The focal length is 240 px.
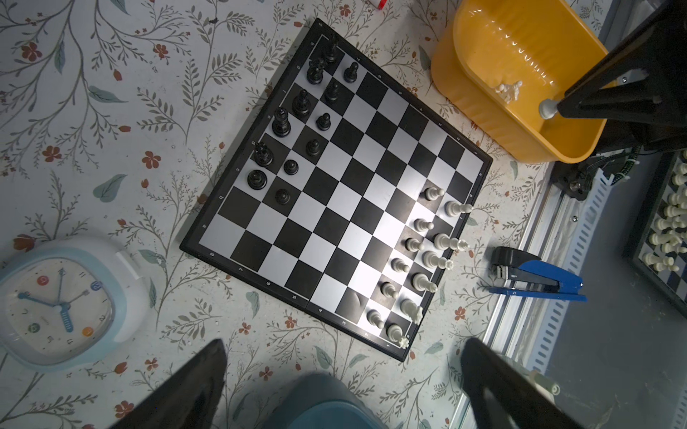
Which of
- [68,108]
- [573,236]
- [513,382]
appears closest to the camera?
[513,382]

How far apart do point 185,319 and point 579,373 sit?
0.58 meters

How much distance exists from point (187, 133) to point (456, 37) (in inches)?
12.14

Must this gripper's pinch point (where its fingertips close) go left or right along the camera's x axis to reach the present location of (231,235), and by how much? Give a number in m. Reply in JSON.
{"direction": "left", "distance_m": 0.116}

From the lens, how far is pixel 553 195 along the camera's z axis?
1.257 ft

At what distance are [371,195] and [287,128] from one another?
0.389ft

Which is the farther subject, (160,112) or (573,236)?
(573,236)

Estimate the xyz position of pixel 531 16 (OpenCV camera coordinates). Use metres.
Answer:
(0.256, -0.254, 0.328)

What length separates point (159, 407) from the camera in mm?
63

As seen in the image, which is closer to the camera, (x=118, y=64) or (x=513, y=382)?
(x=513, y=382)

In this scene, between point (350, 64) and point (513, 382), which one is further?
point (350, 64)

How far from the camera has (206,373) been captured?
8.1 cm

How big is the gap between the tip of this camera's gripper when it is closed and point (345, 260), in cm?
18.8

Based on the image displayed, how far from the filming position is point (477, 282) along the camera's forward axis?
1.134 ft

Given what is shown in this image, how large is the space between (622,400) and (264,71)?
0.74 meters

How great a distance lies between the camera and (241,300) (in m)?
0.27

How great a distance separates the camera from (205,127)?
10.31 inches

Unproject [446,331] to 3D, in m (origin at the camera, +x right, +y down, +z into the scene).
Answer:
(0.141, 0.151, 0.332)

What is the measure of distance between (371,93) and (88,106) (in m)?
0.29

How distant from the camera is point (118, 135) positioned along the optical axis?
0.24 m

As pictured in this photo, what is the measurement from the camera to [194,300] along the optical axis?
257 millimetres

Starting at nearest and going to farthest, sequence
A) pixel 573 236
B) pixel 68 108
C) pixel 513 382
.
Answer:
1. pixel 513 382
2. pixel 68 108
3. pixel 573 236

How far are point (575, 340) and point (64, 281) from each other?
2.158ft

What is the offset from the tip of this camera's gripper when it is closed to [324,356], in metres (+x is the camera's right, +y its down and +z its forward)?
(-0.022, 0.109, 0.197)

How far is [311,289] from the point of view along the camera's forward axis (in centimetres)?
27.2

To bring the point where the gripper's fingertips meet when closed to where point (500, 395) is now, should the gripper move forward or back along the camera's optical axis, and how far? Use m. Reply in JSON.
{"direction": "back", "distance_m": 0.022}

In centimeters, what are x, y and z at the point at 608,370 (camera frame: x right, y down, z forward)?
(44.7, 24.5, 40.5)
